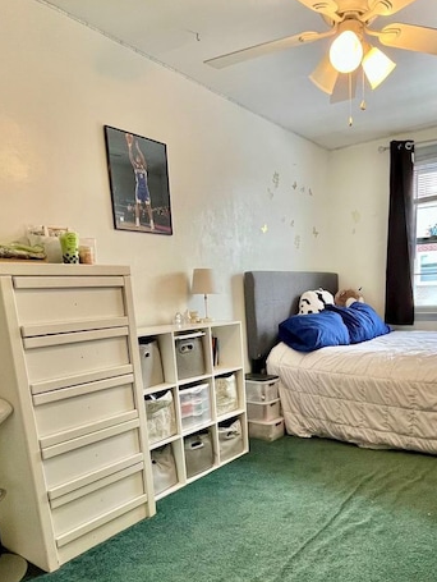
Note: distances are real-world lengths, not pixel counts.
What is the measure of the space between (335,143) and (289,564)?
4097 mm

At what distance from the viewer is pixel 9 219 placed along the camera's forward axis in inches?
93.6

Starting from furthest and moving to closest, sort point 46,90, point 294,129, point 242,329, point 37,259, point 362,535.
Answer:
point 294,129 > point 242,329 > point 46,90 > point 37,259 > point 362,535

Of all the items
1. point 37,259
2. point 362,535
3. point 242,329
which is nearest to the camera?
point 362,535

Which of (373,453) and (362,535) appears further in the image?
(373,453)

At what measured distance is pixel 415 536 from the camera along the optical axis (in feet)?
5.60

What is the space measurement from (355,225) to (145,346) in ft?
9.78

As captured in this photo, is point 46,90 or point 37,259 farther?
point 46,90

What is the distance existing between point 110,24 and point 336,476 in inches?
107

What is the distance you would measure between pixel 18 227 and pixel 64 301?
0.55m

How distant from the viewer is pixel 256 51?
234 cm

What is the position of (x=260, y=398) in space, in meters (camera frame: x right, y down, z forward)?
(0.32, 0.83, 3.27)

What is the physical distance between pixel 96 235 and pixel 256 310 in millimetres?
1350

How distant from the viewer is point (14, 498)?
76.9 inches

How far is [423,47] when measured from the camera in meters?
2.22

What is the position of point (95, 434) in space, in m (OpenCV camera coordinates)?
(-0.55, 0.67, 2.06)

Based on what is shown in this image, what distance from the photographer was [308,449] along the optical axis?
2.95 m

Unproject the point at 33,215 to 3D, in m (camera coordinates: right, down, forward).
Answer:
(-0.86, -0.31, 2.48)

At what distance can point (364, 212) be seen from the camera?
4.65m

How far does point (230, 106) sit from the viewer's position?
3720mm

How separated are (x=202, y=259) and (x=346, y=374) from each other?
51.6 inches

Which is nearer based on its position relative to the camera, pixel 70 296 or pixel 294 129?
pixel 70 296

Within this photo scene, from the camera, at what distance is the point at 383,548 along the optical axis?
5.42 feet
